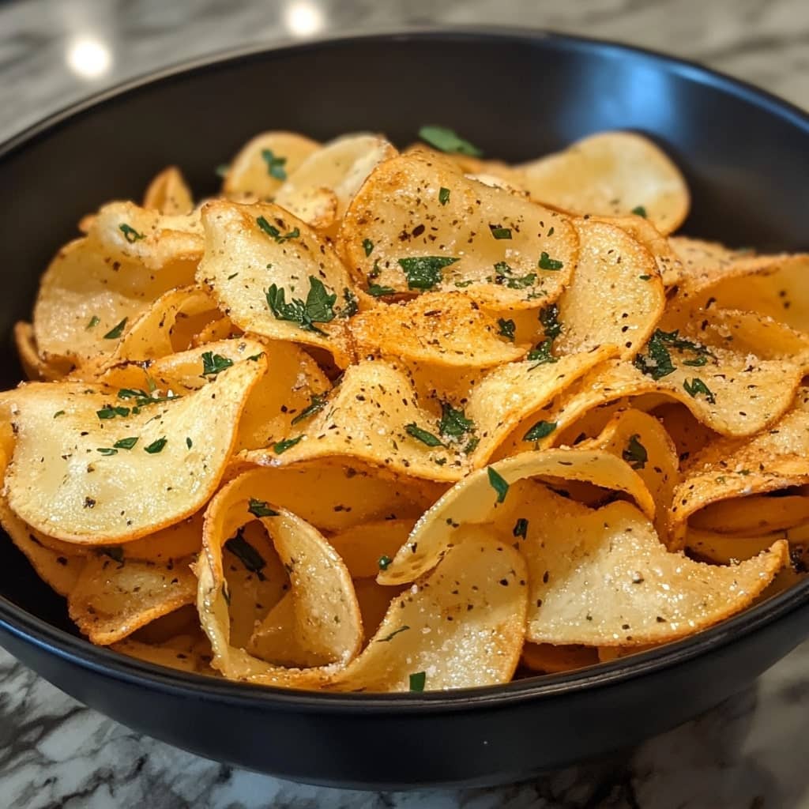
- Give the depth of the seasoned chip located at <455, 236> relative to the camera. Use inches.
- The camera is 14.0 inches from the seasoned chip located at <455, 236>.
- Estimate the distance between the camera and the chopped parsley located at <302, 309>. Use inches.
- The chopped parsley located at <302, 309> sits about 13.4 inches away.
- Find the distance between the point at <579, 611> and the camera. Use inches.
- Roughly 11.9 inches.
